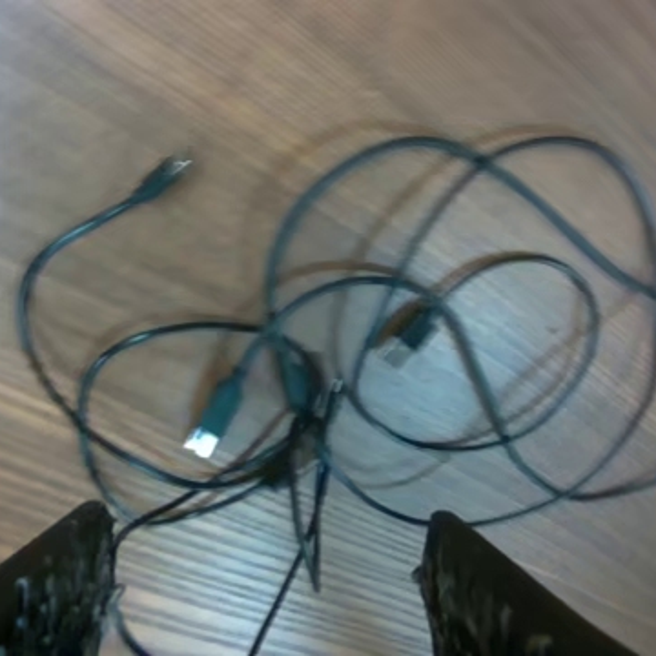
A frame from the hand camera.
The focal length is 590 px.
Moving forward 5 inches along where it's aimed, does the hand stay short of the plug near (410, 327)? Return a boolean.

true

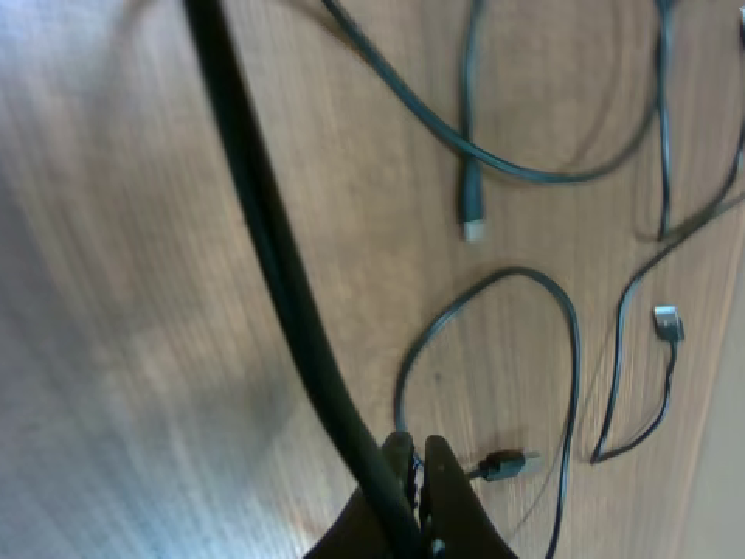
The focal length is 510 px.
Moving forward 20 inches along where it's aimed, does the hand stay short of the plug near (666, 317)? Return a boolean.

false

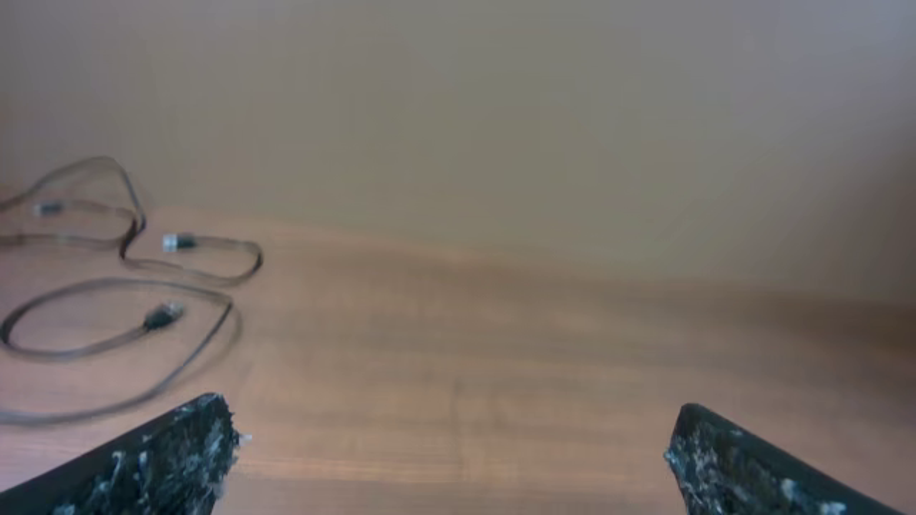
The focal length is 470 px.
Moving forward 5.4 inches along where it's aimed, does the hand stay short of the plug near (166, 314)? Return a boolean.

true

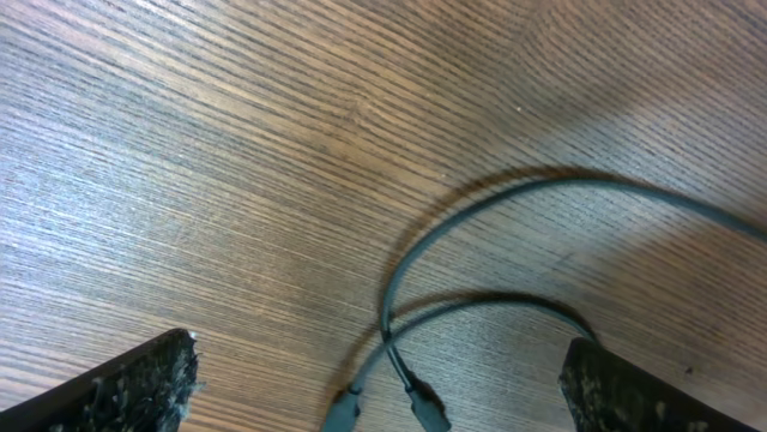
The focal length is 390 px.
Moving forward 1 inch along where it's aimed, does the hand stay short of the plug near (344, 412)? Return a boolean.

true

